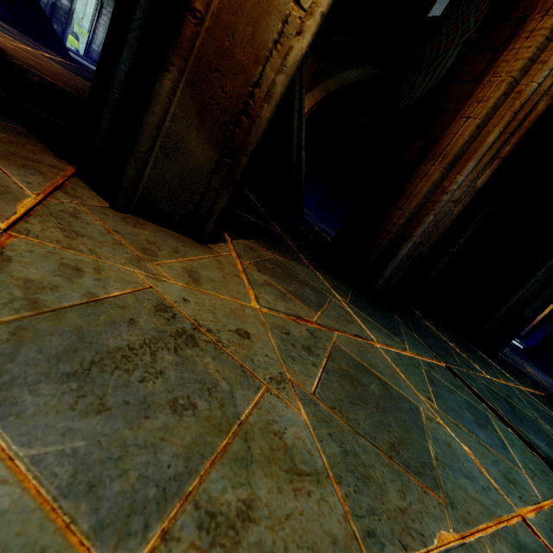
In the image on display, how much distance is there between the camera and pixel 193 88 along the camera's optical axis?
4.84 ft

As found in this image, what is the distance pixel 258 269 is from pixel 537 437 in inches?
106

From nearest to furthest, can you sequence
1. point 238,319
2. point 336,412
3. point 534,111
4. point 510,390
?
point 336,412 → point 238,319 → point 534,111 → point 510,390

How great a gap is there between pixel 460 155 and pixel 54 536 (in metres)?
3.66

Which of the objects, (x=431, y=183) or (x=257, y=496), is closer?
(x=257, y=496)

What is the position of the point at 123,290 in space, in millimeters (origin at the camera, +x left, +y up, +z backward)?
(582, -54, -1055)

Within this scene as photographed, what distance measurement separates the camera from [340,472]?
2.97 feet

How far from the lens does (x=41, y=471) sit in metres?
0.51

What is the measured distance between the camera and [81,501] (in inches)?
20.0

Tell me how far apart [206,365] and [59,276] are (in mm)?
585

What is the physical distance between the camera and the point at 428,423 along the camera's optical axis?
151 cm

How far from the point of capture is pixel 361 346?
1922 mm

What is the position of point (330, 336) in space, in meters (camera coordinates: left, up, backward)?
(-0.35, -0.39, -1.78)

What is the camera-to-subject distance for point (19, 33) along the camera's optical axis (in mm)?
7090

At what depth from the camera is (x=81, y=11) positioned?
93.8 ft

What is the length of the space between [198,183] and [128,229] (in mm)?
503

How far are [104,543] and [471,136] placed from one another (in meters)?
3.69

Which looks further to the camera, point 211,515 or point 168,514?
point 211,515

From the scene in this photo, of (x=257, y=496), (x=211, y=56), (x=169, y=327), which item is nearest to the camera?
(x=257, y=496)

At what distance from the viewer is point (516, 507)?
131 centimetres

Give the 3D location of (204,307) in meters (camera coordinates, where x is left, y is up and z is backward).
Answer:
(0.33, -0.14, -1.25)

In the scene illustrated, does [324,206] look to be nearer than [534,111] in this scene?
No

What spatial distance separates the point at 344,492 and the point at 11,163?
207 centimetres
